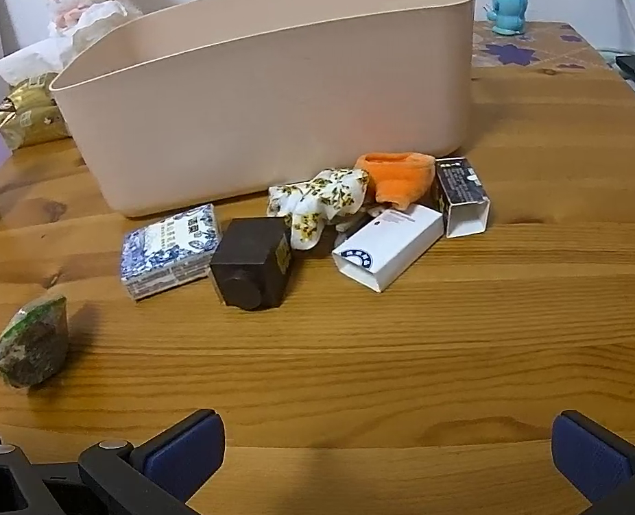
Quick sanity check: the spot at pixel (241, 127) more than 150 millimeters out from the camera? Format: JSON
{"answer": true}

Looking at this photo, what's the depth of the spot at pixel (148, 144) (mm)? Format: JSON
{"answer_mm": 323}

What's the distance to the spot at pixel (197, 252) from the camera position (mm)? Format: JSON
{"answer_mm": 295}

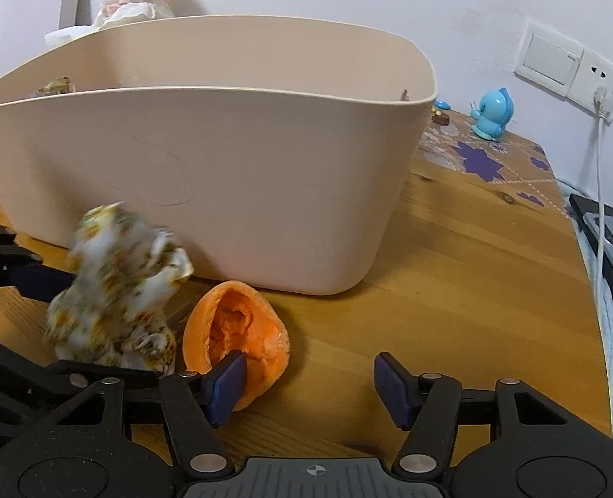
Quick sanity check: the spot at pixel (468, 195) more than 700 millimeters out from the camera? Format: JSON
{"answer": false}

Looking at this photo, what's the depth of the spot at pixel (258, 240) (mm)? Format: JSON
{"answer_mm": 159}

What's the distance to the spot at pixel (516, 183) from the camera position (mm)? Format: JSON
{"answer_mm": 330}

